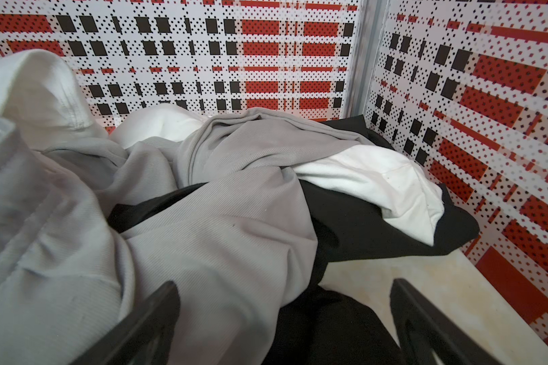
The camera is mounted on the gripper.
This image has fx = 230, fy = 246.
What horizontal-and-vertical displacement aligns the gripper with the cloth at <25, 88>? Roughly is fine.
0.19 m to the left, then 0.06 m up

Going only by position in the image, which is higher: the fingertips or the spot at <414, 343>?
the fingertips

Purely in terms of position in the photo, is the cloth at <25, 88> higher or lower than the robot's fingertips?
higher

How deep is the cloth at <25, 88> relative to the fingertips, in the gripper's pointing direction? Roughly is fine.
about 0.11 m

